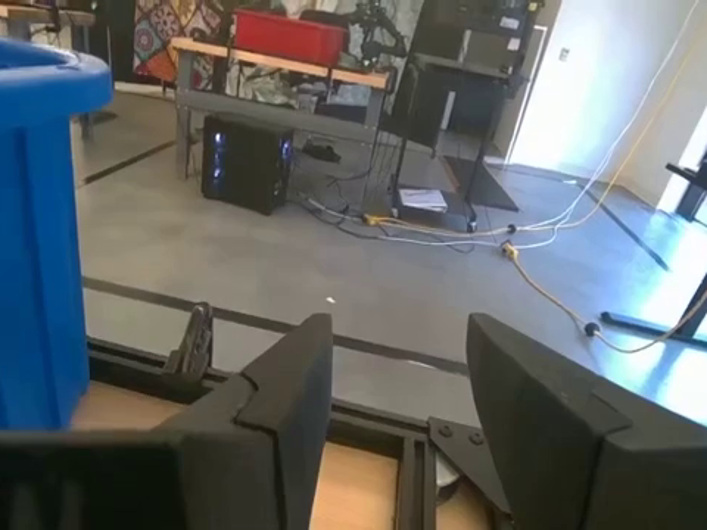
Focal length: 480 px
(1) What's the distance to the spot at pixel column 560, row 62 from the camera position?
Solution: 3.799 meters.
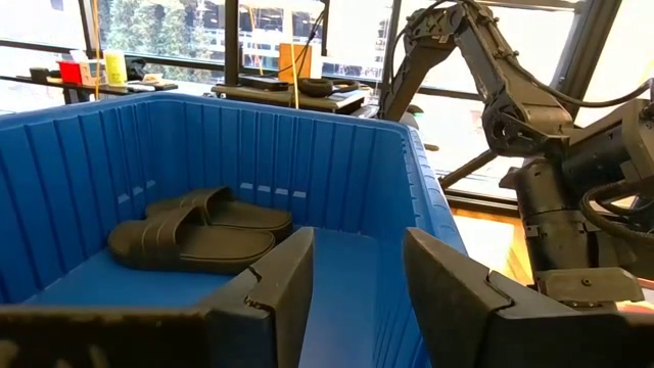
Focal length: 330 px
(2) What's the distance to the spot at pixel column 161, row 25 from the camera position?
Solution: 3.067 meters.
